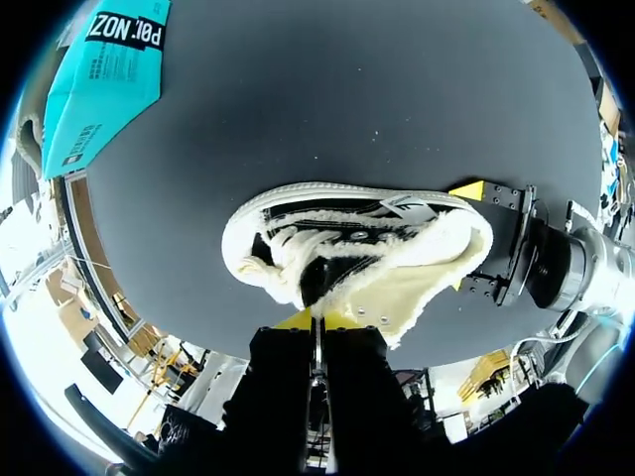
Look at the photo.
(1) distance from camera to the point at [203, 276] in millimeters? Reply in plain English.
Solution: About 270 millimetres from the camera.
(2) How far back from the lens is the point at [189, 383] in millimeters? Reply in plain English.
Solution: Its depth is about 1372 millimetres.
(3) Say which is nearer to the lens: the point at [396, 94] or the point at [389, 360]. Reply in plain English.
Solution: The point at [396, 94].
